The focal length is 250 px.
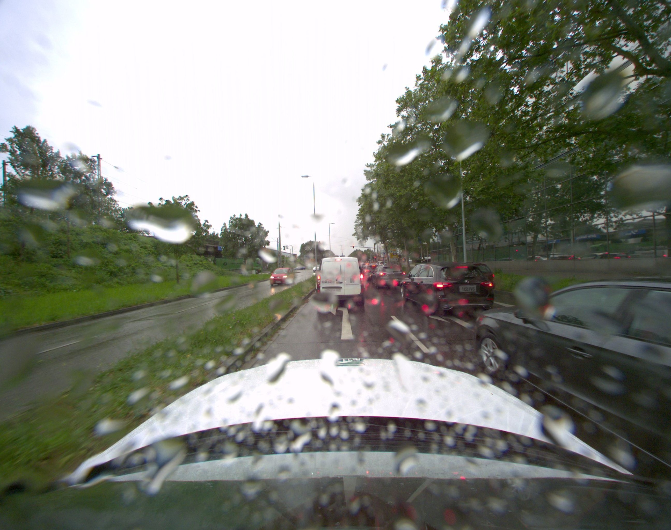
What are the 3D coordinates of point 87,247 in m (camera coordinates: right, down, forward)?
(-21.95, -1.42, 21.83)

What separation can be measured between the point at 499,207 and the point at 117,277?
3126 centimetres

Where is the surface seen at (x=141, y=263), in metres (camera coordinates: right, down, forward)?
(-19.21, -0.05, 24.22)

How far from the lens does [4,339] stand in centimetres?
709

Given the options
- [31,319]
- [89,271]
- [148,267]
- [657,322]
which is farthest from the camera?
[148,267]

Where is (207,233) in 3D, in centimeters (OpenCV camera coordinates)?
(-1184, -268, 2236)

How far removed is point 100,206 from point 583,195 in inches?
1630

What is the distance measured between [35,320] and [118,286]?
36.3ft

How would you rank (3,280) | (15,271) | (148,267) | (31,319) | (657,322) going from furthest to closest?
1. (148,267)
2. (15,271)
3. (3,280)
4. (31,319)
5. (657,322)

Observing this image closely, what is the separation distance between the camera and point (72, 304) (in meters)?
10.6

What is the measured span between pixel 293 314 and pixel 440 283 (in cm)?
436

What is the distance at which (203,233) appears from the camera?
22.8m

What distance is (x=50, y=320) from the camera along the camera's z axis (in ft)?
27.9

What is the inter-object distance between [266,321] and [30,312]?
10.5 meters

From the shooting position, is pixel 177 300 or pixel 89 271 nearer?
pixel 177 300

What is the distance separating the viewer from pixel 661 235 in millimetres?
14515

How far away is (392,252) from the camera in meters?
46.7

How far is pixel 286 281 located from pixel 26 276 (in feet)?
50.6

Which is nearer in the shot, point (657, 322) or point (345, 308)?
point (657, 322)

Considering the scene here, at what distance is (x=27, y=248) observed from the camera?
16748 mm

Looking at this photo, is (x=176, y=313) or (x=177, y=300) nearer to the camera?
(x=176, y=313)

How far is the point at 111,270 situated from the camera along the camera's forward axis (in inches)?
752

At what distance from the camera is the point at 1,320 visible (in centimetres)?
843
